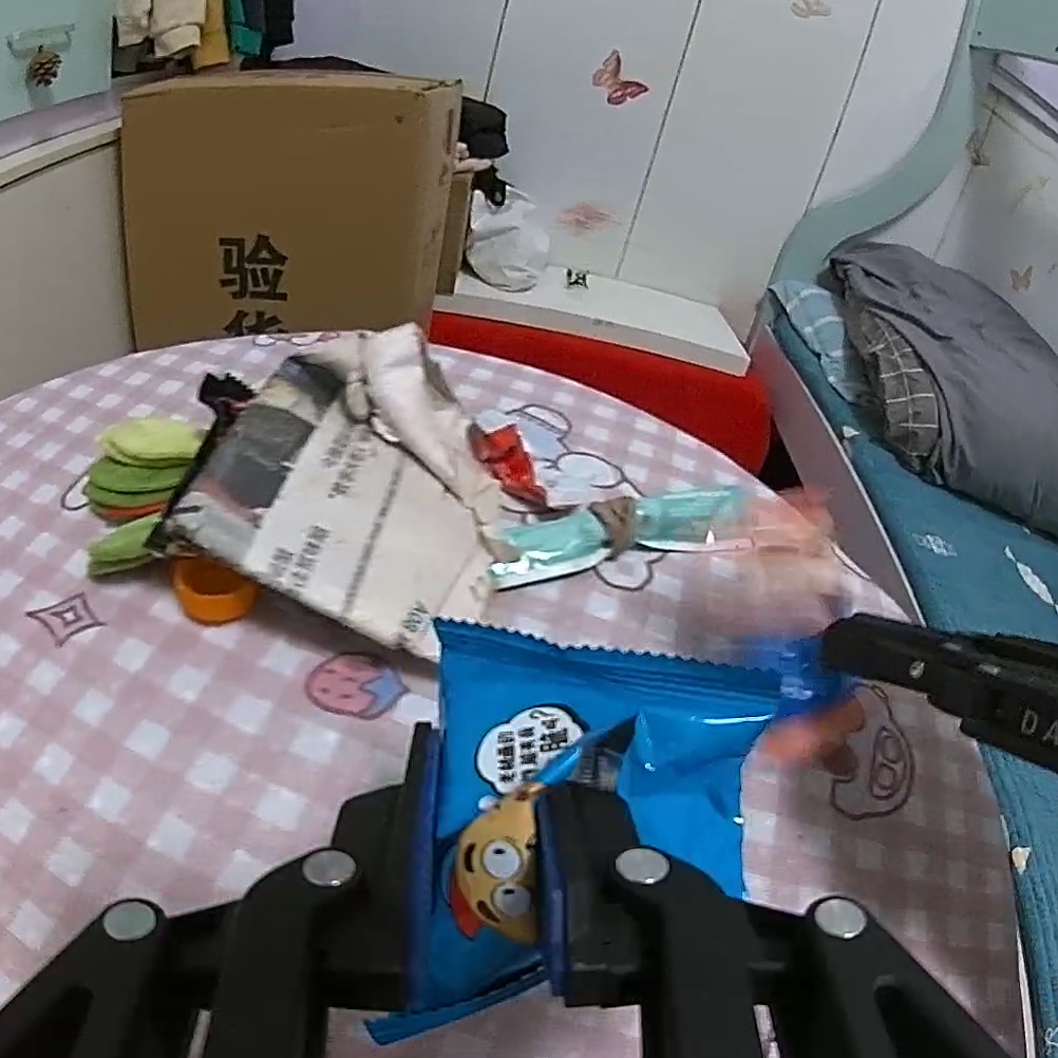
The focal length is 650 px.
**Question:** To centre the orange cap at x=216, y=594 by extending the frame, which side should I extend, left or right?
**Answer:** left

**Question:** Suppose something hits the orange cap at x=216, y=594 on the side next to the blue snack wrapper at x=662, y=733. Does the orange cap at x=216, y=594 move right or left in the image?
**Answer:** left

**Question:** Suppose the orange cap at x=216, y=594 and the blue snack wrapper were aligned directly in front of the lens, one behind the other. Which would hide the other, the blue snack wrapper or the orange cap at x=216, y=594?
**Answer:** the blue snack wrapper

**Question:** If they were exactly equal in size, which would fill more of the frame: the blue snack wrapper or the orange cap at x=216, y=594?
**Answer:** the blue snack wrapper

